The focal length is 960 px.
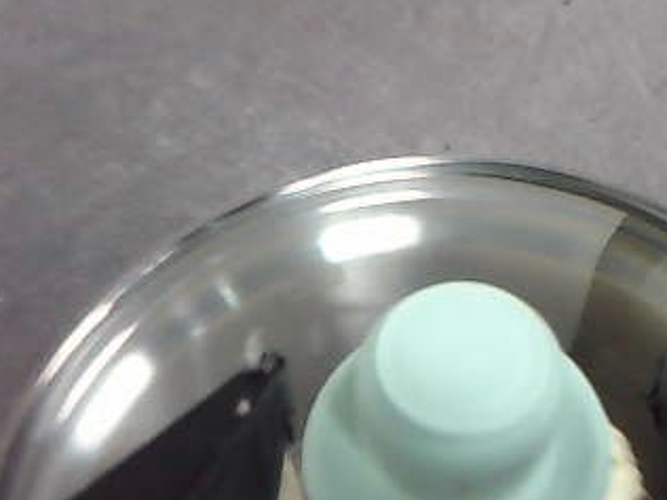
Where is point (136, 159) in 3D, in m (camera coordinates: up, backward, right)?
(0.040, -0.434, -0.085)

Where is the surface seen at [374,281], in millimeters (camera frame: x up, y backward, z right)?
(-7, -216, 9)

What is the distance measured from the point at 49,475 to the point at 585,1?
1.282 ft

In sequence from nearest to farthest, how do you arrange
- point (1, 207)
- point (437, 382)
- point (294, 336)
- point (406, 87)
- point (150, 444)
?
point (150, 444) < point (437, 382) < point (294, 336) < point (1, 207) < point (406, 87)

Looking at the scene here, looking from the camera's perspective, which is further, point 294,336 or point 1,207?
point 1,207

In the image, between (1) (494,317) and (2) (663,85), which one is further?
(2) (663,85)

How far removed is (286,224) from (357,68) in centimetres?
26.8

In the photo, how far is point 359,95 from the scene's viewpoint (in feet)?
1.480

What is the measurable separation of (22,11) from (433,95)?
0.708 ft

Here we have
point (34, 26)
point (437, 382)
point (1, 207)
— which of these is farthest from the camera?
point (34, 26)

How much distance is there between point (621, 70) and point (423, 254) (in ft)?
0.908

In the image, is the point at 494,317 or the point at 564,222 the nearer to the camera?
the point at 494,317

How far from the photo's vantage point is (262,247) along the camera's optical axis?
20.8 centimetres

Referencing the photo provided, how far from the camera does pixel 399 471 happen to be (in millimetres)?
144

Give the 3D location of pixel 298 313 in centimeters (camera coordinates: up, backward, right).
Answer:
(-1.3, -21.2, -0.7)

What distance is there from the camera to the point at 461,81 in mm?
454

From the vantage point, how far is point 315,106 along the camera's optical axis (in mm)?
449

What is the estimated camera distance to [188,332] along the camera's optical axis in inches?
7.97

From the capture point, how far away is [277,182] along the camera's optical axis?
16.55 inches

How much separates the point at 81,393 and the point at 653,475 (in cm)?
11.8

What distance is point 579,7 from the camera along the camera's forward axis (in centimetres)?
48.4

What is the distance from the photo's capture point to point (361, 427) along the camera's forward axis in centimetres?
15.0

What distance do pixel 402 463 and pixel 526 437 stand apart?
18 millimetres
